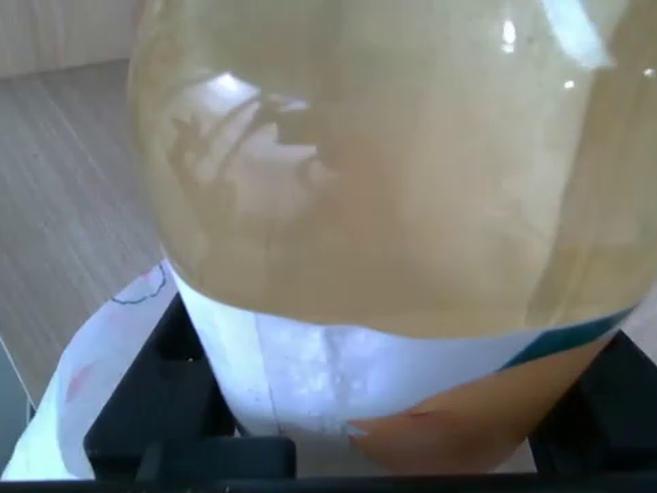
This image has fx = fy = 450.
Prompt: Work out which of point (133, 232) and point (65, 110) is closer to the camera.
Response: point (133, 232)

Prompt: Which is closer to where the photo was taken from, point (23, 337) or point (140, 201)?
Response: point (23, 337)

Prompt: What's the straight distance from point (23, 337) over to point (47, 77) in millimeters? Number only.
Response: 332

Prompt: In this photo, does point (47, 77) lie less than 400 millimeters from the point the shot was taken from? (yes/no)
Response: no

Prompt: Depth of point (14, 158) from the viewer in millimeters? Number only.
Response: 433

